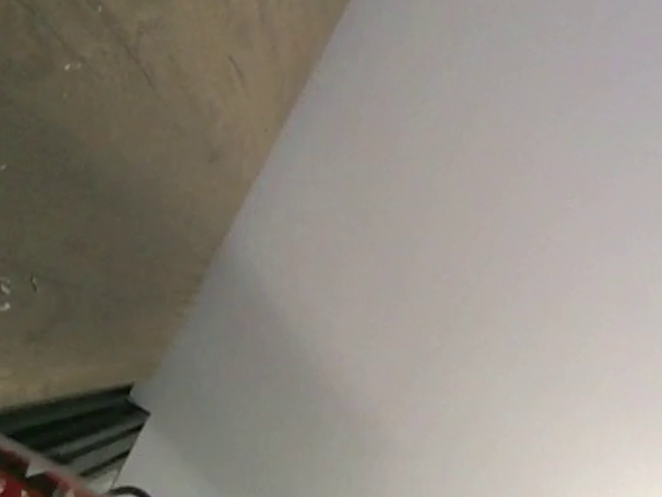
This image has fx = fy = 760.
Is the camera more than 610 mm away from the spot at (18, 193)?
nope

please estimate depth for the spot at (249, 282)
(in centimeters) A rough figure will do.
77 cm

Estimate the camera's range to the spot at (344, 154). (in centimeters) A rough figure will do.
79 cm

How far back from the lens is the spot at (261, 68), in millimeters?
592 mm

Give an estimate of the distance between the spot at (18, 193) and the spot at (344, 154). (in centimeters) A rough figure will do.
49 cm

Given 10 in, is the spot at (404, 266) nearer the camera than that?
nope

